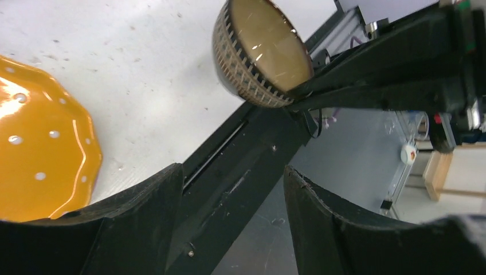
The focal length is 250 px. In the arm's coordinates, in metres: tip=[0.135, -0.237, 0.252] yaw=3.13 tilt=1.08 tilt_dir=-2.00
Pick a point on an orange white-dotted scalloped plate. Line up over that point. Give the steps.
Orange white-dotted scalloped plate: at (49, 146)
Going straight down, the gripper lands at: (135, 159)
Offset right in the image ≈ -0.096 m
Offset up in the image ≈ 0.015 m
Image right, in the arm's axes = (cos(yaw), sin(yaw)) = (cos(3.13), sin(3.13)) = (-1.000, 0.012)
Image up, in the arm's axes = (-sin(yaw), cos(yaw)) = (-0.012, -1.000)
Move = offset right · image right + offset up · image up = -0.096 · (-1.000, 0.012) + 0.015 · (-0.012, -1.000) = (0.096, -0.016) m
Goal = tip + move = (0.135, -0.237) + (0.096, -0.016) = (0.231, -0.253) m
Distance to move = √(0.096² + (-0.016)²) = 0.097 m
Lined up already (within 0.02 m)? 0.097 ≥ 0.02, so no
